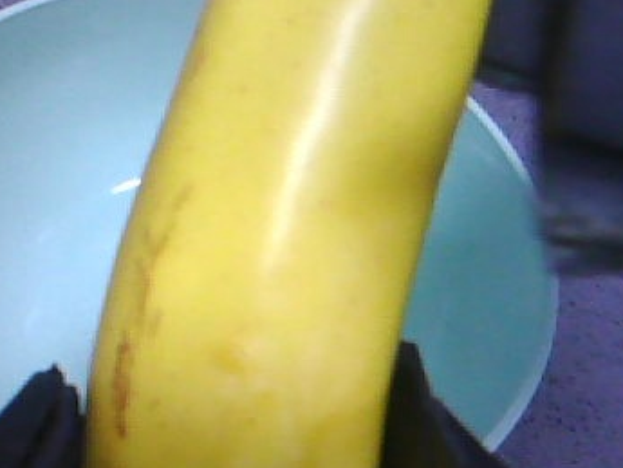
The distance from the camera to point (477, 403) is 23.9 cm.
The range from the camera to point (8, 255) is 30.0 cm.
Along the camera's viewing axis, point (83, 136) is 31.9 cm out.
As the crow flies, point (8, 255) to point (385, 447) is 22.0 cm.
